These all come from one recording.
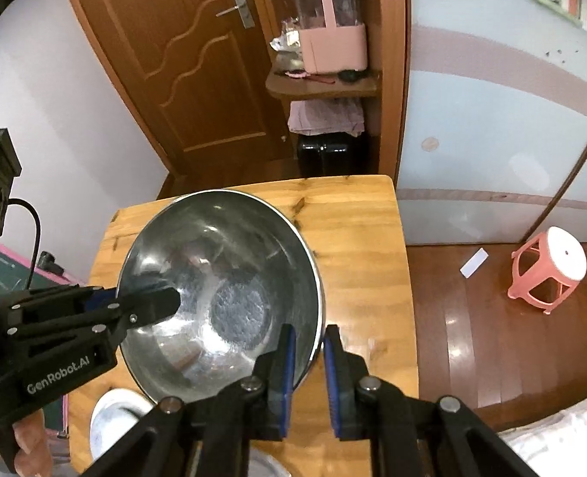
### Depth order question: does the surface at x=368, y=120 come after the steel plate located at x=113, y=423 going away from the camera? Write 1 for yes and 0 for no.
1

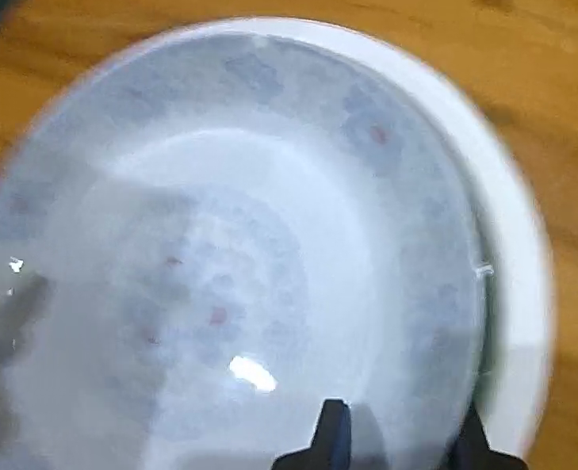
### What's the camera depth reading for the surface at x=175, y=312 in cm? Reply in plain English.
Seen from the camera, the surface at x=175, y=312 lies at a depth of 16 cm.

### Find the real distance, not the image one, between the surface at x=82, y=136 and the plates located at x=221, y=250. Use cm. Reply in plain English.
Going straight from the surface at x=82, y=136 to the plates located at x=221, y=250 covers 8 cm.

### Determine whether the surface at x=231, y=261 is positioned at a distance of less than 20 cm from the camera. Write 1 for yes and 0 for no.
1

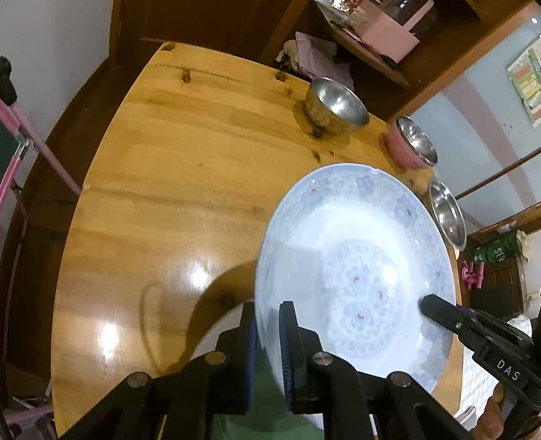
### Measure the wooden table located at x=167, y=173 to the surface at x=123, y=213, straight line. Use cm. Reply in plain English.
The real-world distance between the wooden table located at x=167, y=173 and the surface at x=123, y=213 is approximately 7 cm.

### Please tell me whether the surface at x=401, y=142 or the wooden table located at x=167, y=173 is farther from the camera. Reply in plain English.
Out of the surface at x=401, y=142 and the wooden table located at x=167, y=173, the one further from the camera is the surface at x=401, y=142.

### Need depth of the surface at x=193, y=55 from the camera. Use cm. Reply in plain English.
The distance between the camera and the surface at x=193, y=55 comes out to 36 cm.

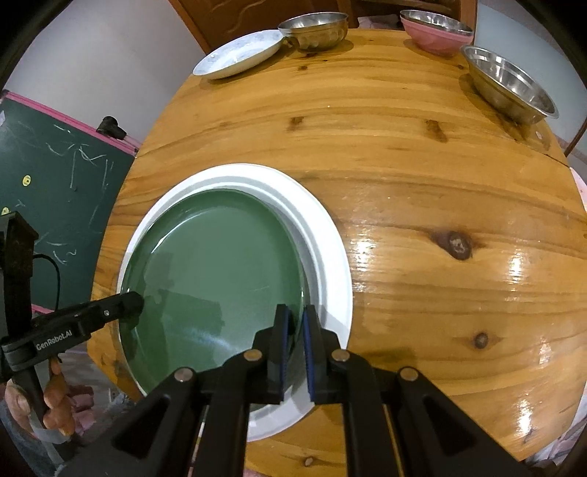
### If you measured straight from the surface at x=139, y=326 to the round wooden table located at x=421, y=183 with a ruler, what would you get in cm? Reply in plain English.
The distance of the surface at x=139, y=326 from the round wooden table located at x=421, y=183 is about 27 cm.

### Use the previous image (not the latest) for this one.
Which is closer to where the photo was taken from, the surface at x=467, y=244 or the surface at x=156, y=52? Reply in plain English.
In the depth comparison of the surface at x=467, y=244 and the surface at x=156, y=52, the closer one is the surface at x=156, y=52.

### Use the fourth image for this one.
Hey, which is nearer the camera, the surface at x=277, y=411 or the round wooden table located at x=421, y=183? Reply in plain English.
Comparing how far the surface at x=277, y=411 and the round wooden table located at x=421, y=183 are from the camera, the nearer is the surface at x=277, y=411.

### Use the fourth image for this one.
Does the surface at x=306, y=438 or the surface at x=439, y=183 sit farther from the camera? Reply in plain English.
Between the surface at x=306, y=438 and the surface at x=439, y=183, the more distant from the lens is the surface at x=439, y=183.

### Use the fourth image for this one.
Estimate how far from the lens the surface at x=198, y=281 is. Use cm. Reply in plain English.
The depth of the surface at x=198, y=281 is 16 cm.

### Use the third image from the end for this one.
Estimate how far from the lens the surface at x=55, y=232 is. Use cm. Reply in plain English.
The camera is separated from the surface at x=55, y=232 by 17 cm.

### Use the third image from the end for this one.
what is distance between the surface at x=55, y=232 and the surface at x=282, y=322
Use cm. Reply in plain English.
The Euclidean distance from the surface at x=55, y=232 to the surface at x=282, y=322 measures 10 cm.

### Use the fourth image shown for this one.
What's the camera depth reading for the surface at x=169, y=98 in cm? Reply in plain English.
The surface at x=169, y=98 sits 83 cm from the camera.

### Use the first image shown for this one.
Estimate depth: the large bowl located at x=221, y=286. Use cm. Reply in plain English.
The camera is separated from the large bowl located at x=221, y=286 by 17 cm.

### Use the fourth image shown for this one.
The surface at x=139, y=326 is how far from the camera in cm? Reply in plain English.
The surface at x=139, y=326 is at a depth of 16 cm.

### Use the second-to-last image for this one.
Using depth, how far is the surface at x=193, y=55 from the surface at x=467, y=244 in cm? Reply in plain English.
The surface at x=193, y=55 and the surface at x=467, y=244 are 271 cm apart.

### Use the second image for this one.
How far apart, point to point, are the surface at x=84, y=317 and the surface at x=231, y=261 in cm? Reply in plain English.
Measured in 3D, the distance from the surface at x=84, y=317 to the surface at x=231, y=261 is 6 cm.

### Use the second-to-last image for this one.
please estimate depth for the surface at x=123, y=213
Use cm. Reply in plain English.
The z-distance from the camera to the surface at x=123, y=213 is 22 cm.

